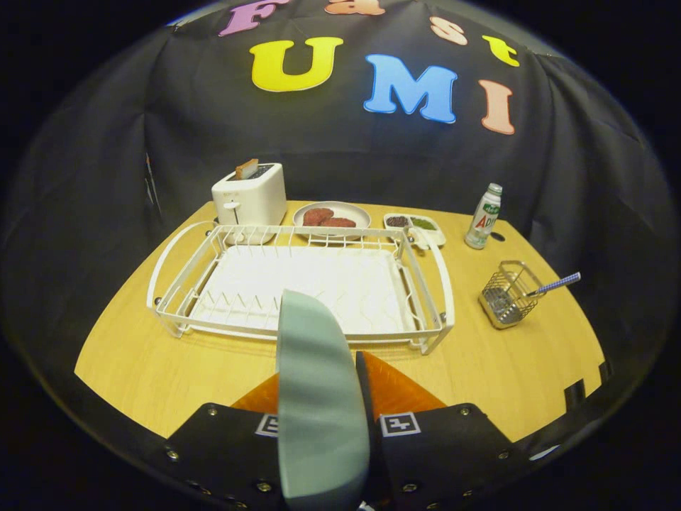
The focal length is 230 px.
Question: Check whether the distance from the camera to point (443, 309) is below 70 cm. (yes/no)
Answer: Yes

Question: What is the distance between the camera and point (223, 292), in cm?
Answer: 37.5

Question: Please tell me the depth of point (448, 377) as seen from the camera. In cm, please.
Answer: 25.7

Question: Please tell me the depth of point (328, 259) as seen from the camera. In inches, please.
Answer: 18.6

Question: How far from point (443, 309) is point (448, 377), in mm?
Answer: 144

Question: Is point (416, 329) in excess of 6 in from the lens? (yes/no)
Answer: Yes

